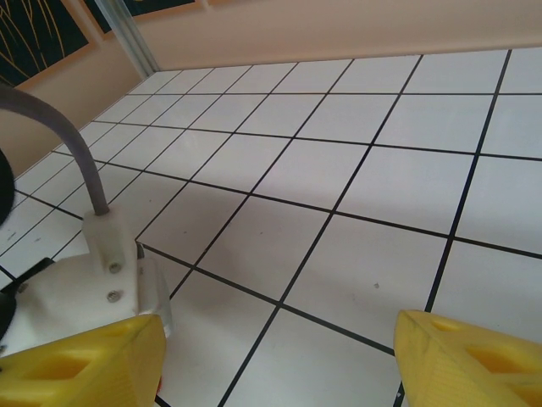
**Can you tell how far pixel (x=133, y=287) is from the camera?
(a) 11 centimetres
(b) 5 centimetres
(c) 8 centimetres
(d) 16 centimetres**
d

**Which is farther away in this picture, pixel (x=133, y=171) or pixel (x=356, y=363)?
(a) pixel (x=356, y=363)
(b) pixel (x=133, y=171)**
b

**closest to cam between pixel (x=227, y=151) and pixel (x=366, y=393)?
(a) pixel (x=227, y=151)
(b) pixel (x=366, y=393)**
b

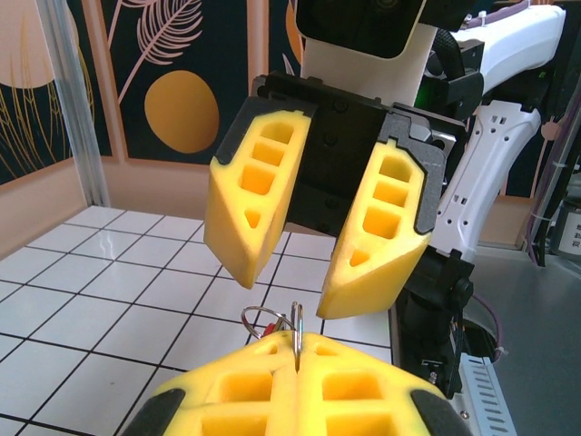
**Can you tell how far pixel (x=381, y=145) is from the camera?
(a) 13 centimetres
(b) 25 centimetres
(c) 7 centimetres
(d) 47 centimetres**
a

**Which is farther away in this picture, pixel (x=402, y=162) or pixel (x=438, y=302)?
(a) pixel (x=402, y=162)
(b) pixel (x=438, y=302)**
b

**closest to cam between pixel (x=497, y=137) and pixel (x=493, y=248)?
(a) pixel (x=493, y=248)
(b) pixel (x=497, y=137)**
b

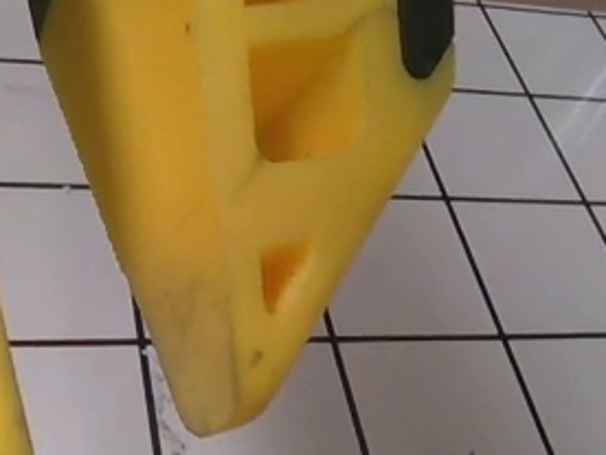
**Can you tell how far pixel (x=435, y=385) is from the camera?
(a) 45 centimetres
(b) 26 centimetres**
a

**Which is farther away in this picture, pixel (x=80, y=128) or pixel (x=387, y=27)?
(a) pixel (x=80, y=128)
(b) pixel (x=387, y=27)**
a

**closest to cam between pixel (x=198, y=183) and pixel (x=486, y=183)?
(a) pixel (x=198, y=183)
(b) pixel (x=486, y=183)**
a

